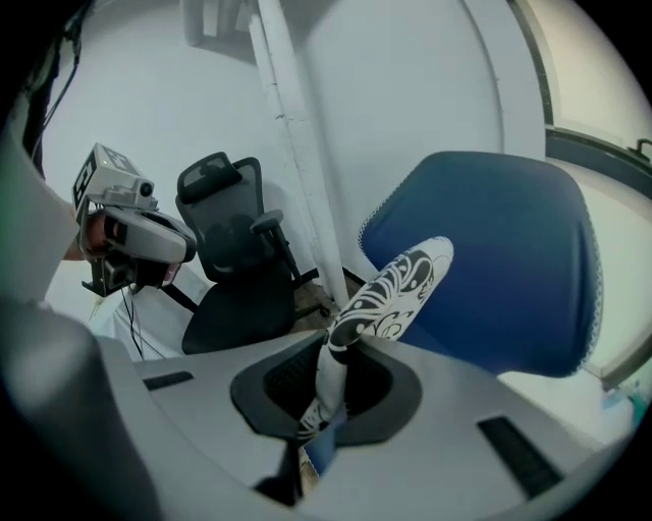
Q1. distance camera the white pillar near (296, 154)
A1. 20.1 inches

Q2. Checking: how far is the cushion near (392, 290) from my camera right now?
A2. 3.4 inches

Q3. What's farther from the viewpoint: the spot at (363, 146) or the spot at (443, 231)?
A3. the spot at (363, 146)

Q4. What is the depth value of the spot at (282, 299)?
A4. 21.4 inches

Q5. Which one is more distant from the lens: the spot at (305, 315) or the spot at (460, 241)?
A5. the spot at (305, 315)

Q6. How far away does the spot at (441, 155) sit from the point where this was shot?
A6. 8.4 inches

Q7. camera to the spot at (281, 126) distance pls
A7. 20.0 inches

